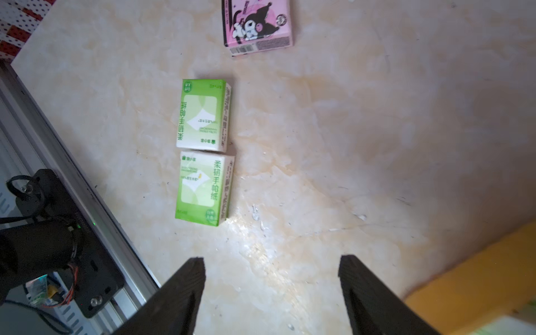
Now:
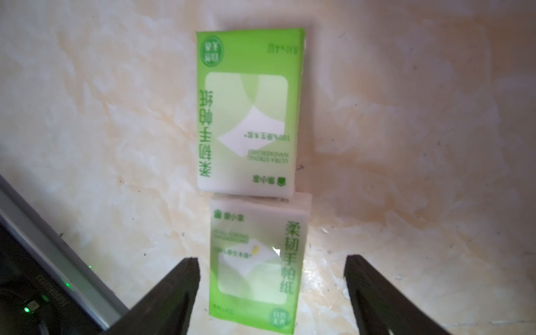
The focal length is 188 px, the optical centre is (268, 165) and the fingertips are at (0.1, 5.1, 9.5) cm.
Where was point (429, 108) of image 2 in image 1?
[287, 114]
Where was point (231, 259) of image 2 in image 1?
[188, 181]
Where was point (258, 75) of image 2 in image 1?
[205, 96]
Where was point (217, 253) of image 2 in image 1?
[181, 179]
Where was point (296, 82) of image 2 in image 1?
[220, 99]
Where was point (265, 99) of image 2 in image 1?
[207, 105]
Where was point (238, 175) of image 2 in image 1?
[194, 138]
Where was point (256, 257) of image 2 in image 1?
[200, 180]
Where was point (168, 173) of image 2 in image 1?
[163, 147]
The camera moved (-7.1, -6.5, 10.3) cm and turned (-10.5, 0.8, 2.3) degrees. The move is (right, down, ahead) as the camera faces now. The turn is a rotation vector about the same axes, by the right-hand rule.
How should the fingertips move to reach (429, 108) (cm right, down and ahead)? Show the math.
In image 1: (287, 114)
Lens distortion: small
Corrected for the turn = (287, 114) rotated by (10.5, -0.8, -2.3) degrees = (283, 74)
Shift in x = 283 - 429 = -146 px
Pixels from centre = 283 - 268 = 15 px
Depth = (focal length * move right - pixels from centre * move ahead) / shift = (188 * (-7.1) - 15 * 10.3) / (-146) = (-1334.8 - 154.5) / (-146) = -1489.3 / (-146) = 10.2 cm
Right of the camera ~ 8.7 cm
Down from the camera ~ -2.9 cm
Offset = (right, down, depth) - fingertips = (8.7, -2.9, 10.2) - (0.1, 5.1, 9.5) = (8.6, -8.0, 0.7) cm
Between the fingers? no
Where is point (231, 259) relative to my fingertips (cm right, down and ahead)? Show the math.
In image 1: (188, 181)
Lens distortion: small
Corrected for the turn = (188, 181) rotated by (10.5, -0.8, -2.3) degrees = (185, 150)
Shift in y = 150 - 259 = -109 px
Pixels from centre = 150 - 165 = -15 px
Depth = (focal length * move down - pixels from centre * move ahead) / shift = (188 * (-6.5) - (-15) * 10.3) / (-109) = (-1222 - (-154.5)) / (-109) = -1067.5 / (-109) = 9.8 cm
Right of the camera ~ -1.9 cm
Down from the camera ~ 4.6 cm
Offset = (right, down, depth) - fingertips = (-1.9, 4.6, 9.8) - (0.1, 5.1, 9.5) = (-2.0, -0.5, 0.3) cm
Between the fingers? maybe
